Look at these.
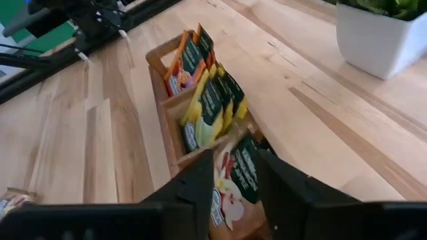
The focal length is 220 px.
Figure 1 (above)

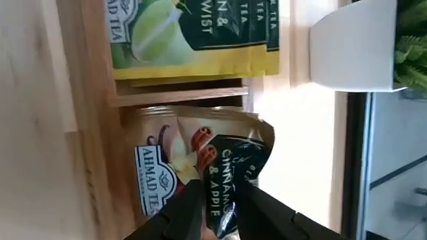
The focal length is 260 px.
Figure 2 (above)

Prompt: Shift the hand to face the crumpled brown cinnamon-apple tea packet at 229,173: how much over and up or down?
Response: 0.1 cm to the right; 1.0 cm up

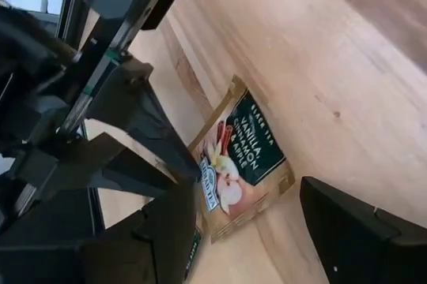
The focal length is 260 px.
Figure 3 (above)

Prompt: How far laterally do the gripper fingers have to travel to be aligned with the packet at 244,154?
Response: 0.4 cm to the left

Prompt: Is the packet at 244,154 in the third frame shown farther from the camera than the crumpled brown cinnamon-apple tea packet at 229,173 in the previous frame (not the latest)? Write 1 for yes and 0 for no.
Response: 1

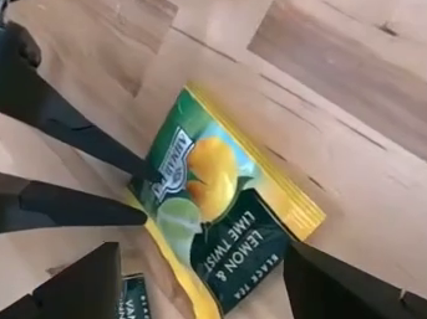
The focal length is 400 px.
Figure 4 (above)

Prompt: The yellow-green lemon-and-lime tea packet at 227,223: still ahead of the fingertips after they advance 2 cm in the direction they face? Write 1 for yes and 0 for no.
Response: 1

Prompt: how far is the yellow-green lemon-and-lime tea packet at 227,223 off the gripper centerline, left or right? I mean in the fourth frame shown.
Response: 1.0 cm to the right

